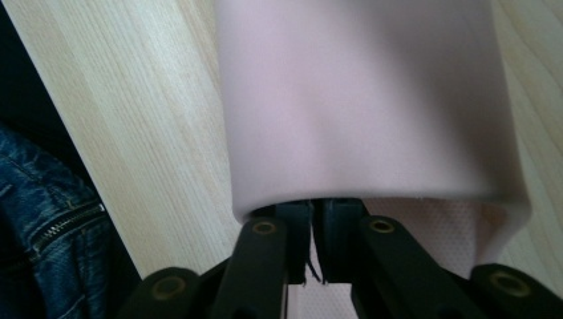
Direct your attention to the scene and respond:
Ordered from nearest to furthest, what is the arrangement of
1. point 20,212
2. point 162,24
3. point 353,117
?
point 353,117, point 162,24, point 20,212

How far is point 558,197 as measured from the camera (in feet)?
0.467

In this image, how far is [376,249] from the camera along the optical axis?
0.207ft

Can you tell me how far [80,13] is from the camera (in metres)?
0.147

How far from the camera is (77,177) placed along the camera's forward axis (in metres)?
0.222

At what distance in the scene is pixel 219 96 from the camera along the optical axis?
148 mm

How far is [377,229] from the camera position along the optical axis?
0.233 feet

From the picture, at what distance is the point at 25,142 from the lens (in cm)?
21.5

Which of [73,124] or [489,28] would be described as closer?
[489,28]

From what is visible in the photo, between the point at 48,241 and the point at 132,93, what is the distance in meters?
0.131

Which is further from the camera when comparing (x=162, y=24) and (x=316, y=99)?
(x=162, y=24)

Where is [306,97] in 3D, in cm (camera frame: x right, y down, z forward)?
(0.7, -1.8, 8.5)

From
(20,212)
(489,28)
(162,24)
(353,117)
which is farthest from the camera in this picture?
(20,212)

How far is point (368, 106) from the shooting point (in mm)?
82

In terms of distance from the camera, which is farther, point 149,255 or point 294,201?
point 149,255

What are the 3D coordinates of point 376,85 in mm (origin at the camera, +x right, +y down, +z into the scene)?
(27, -21, 82)

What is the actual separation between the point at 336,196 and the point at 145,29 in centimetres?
13.2

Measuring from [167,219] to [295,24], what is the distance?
4.72 inches

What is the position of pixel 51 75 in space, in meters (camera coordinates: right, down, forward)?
(-0.121, -0.044, 0.151)

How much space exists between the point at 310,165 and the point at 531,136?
0.129 m

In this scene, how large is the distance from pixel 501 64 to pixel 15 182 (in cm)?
30.2

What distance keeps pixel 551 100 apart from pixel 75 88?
0.785 ft

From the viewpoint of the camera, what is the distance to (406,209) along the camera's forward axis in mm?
128
